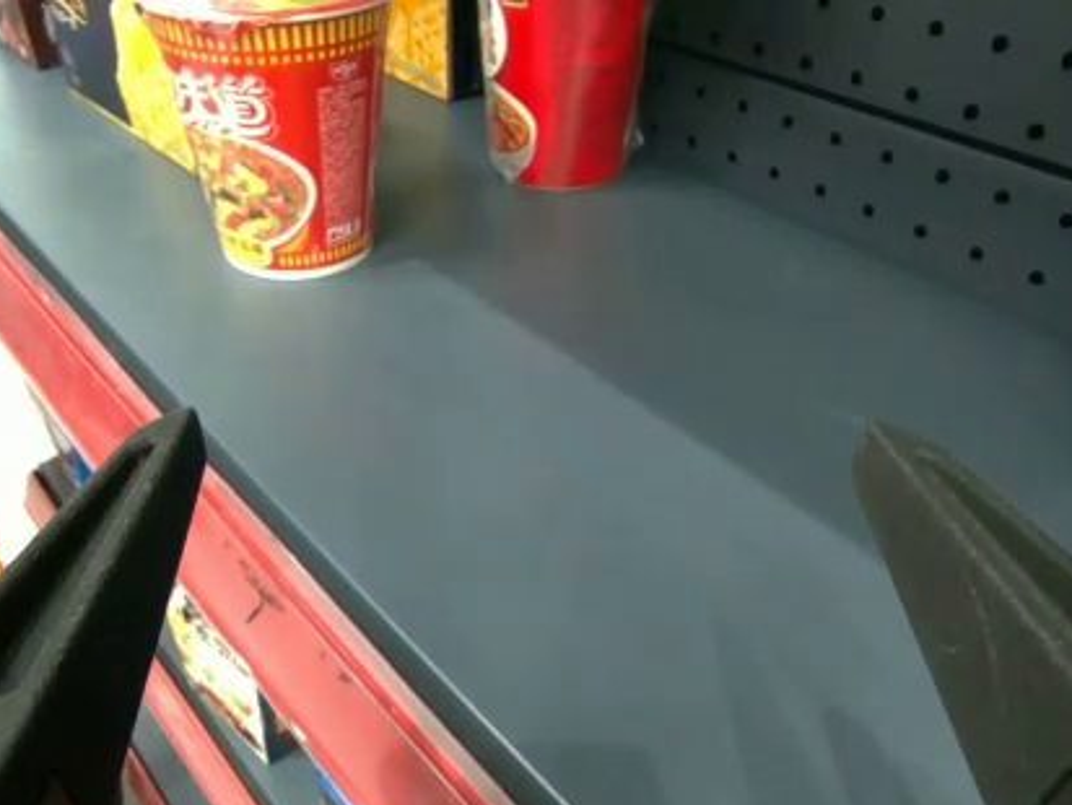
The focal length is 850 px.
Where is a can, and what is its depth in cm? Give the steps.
Location: (561, 42)
Opposite edges: (486, 94), (637, 94)
Size in the image = 637 - 486 = 151 px
Actual size ≈ 6.8 cm
Distance = focal length × actual size / size in the image = 850 × 6.8 / 151 = 38.3 cm
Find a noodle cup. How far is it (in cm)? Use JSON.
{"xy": [279, 63], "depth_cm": 28.3}
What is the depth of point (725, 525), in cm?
24.8
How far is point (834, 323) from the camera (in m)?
0.312
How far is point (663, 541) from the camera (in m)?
0.245
